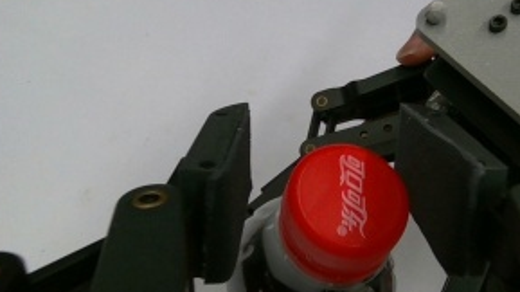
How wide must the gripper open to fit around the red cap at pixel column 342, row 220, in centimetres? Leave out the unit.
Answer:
3
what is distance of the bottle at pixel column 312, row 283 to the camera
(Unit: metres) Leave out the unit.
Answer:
0.10
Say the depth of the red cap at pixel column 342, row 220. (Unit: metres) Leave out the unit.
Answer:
0.09
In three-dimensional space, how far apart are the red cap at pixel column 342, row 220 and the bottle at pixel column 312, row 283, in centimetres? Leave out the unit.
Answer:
2
